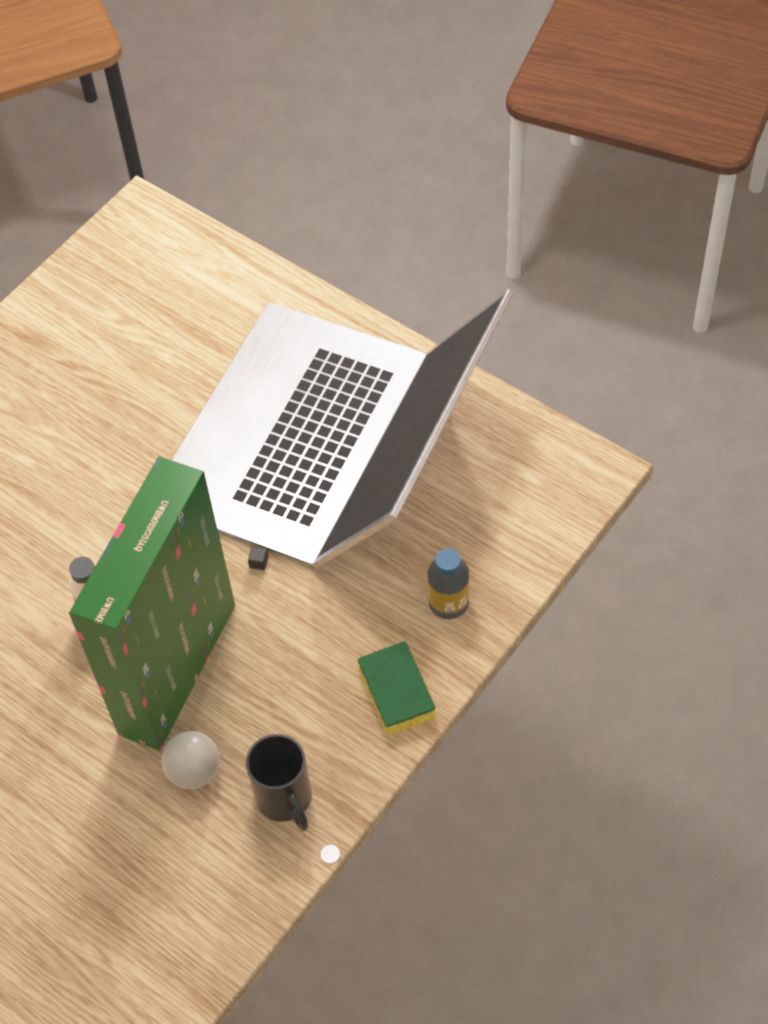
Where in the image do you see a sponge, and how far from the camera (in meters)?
(396, 688), 2.058 meters

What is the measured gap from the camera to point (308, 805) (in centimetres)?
201.3

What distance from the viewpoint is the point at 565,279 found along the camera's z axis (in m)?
3.404

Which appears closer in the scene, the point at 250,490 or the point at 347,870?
the point at 250,490

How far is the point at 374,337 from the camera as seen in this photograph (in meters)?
2.361

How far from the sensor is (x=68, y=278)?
2455 mm

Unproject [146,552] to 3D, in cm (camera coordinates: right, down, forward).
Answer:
(-25.3, 4.3, 185.0)

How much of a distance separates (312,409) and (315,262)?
3.963 ft

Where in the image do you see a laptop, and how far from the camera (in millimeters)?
[325,429], 2282 millimeters

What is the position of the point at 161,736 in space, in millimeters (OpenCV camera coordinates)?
(-262, 265, 2047)

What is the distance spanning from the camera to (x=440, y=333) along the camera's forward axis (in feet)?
10.976

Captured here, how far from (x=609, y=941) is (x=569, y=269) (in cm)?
135.1

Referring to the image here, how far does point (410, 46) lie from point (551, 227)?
23.46 inches

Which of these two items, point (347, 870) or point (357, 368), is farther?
point (347, 870)

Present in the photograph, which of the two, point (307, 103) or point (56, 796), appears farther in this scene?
point (307, 103)

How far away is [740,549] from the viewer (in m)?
3.062

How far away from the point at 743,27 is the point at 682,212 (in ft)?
1.525

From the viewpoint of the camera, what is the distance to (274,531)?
220.2cm

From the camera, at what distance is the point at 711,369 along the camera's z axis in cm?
327.4
